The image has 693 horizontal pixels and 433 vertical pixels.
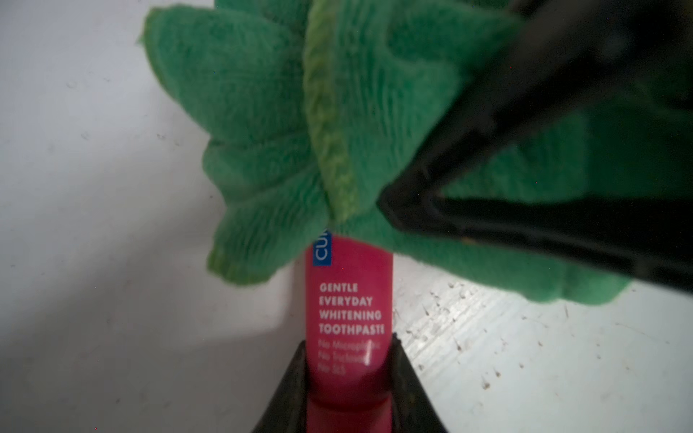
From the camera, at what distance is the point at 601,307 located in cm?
10.4

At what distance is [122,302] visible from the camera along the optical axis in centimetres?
9.3

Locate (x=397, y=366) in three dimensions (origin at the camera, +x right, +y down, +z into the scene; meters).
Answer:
(0.017, 0.046, 0.078)

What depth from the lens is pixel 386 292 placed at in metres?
0.086

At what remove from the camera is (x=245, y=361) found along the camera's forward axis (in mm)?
94

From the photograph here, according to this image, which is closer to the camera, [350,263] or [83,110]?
[350,263]

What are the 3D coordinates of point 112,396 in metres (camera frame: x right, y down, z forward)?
(-0.086, 0.063, 0.089)

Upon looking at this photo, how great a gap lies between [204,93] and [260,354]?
0.285 feet

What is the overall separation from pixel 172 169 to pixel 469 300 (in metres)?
0.135

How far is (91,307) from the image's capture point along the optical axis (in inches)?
3.65

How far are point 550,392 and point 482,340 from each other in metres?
0.033

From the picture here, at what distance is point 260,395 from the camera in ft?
0.303

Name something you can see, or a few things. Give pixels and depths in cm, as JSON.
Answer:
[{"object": "green cloth", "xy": [262, 112], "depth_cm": 5.5}]

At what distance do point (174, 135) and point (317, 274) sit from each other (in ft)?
0.278

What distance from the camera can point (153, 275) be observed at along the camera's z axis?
0.096 meters

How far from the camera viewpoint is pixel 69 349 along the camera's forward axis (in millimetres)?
90

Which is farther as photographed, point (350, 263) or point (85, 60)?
point (85, 60)

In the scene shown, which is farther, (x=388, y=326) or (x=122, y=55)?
(x=122, y=55)
